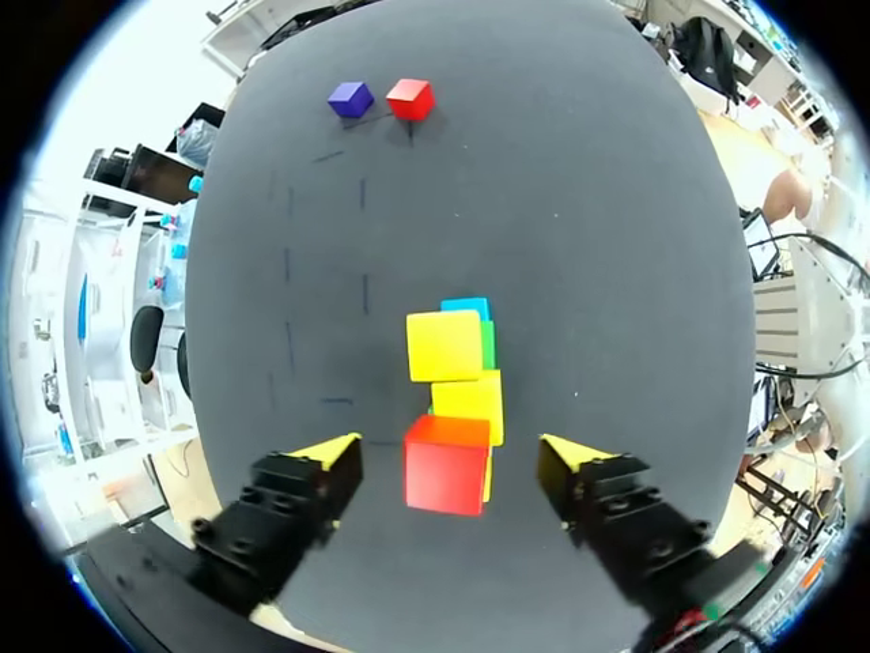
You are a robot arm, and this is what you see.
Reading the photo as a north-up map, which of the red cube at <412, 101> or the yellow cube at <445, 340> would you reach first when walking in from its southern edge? the yellow cube
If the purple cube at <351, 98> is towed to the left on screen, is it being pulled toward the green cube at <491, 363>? no
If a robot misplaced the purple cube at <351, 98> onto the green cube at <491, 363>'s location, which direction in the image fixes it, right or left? left
